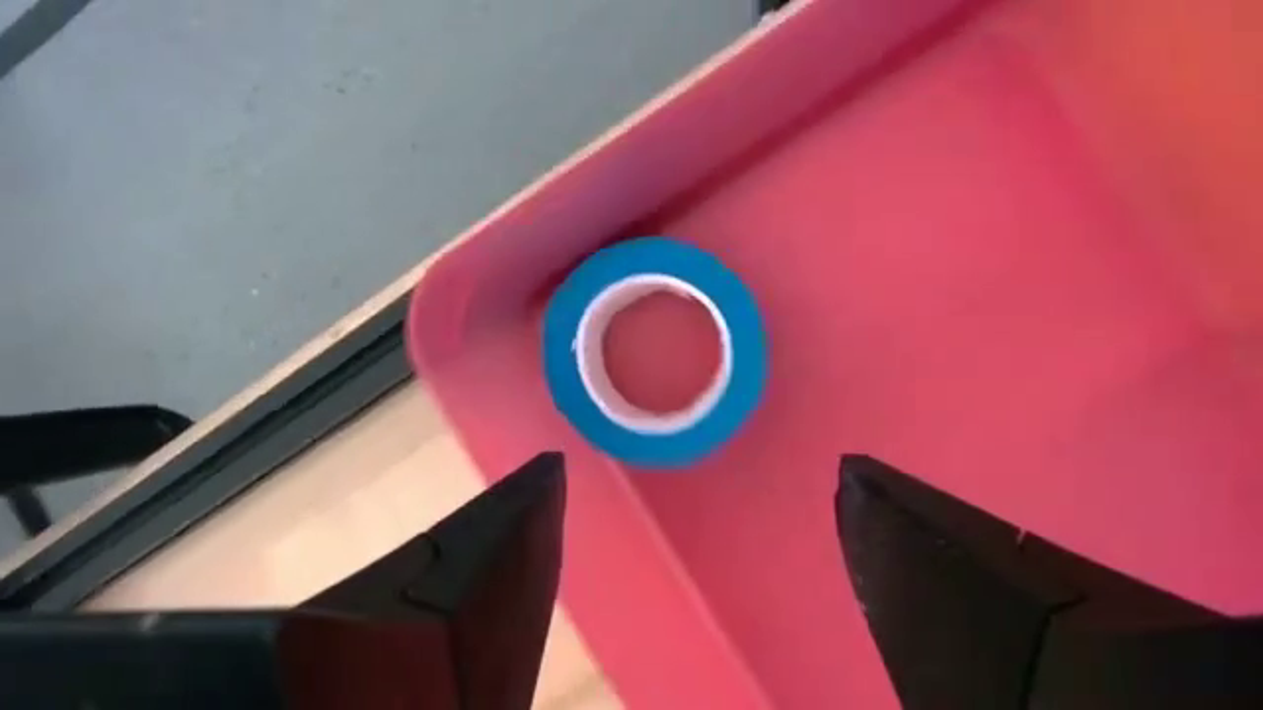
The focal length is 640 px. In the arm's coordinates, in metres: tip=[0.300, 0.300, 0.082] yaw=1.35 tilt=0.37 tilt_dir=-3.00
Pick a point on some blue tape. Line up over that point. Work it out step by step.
Blue tape: at (654, 354)
Where the gripper would land: (706, 433)
Offset right in the image ≈ -0.016 m
Offset up in the image ≈ 0.021 m
Image right, in the arm's axes = (cos(yaw), sin(yaw)) = (cos(1.35), sin(1.35)) = (0.219, 0.976)
Image up, in the arm's axes = (-sin(yaw), cos(yaw)) = (-0.976, 0.219)
Move = offset right * image right + offset up * image up = -0.016 * (0.219, 0.976) + 0.021 * (-0.976, 0.219) = (-0.024, -0.011) m
Target = tip + move = (0.300, 0.300) + (-0.024, -0.011) = (0.276, 0.289) m
Length of the move = sqrt((-0.024)^2 + (-0.011)^2) = 0.026 m
Already lined up (within 0.02 m)? 0.026 >= 0.02, so no
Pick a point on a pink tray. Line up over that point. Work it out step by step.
Pink tray: at (987, 355)
Where the gripper would land: (706, 433)
Offset right in the image ≈ 0.075 m
Offset up in the image ≈ 0.020 m
Image right, in the arm's axes = (cos(yaw), sin(yaw)) = (cos(1.35), sin(1.35)) = (0.219, 0.976)
Image up, in the arm's axes = (-sin(yaw), cos(yaw)) = (-0.976, 0.219)
Move = offset right * image right + offset up * image up = 0.075 * (0.219, 0.976) + 0.020 * (-0.976, 0.219) = (-0.003, 0.078) m
Target = tip + move = (0.300, 0.300) + (-0.003, 0.078) = (0.297, 0.378) m
Length of the move = sqrt((-0.003)^2 + 0.078^2) = 0.078 m
Already lined up (within 0.02 m)? 0.078 >= 0.02, so no
